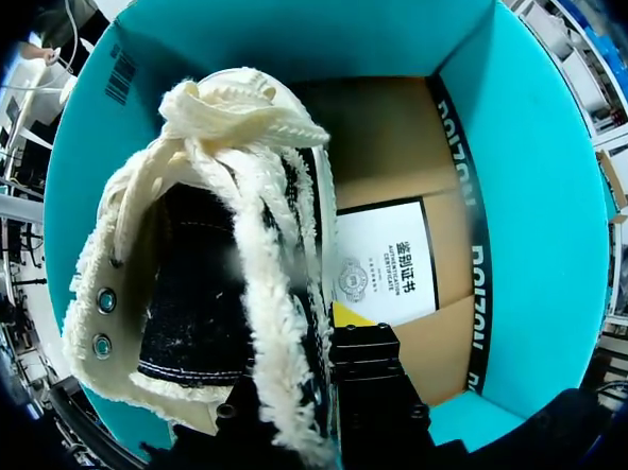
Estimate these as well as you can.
Is the surface at 399,123 set back farther from the camera than the surface at 509,305?
Options: No | Yes
=> Yes
I want to know how far the white printed sheet at pixel 383,264 is from the camera.
Options: 30.8 cm | 49.1 cm | 19.3 cm | 78.3 cm
=> 19.3 cm
Tell me the distance from the viewpoint to the surface at 438,75.
Options: 9.7 cm | 17.0 cm
=> 17.0 cm
Estimate the distance between the camera and the surface at 499,302.
Options: 6.9 cm | 14.9 cm | 32.1 cm | 3.2 cm
=> 14.9 cm
From the camera, how far is the surface at 338,89?
Options: 11.0 cm | 19.6 cm | 34.7 cm | 6.2 cm
=> 19.6 cm
Under 10 cm from the camera, the surface at 386,286?
Options: Yes | No
=> No
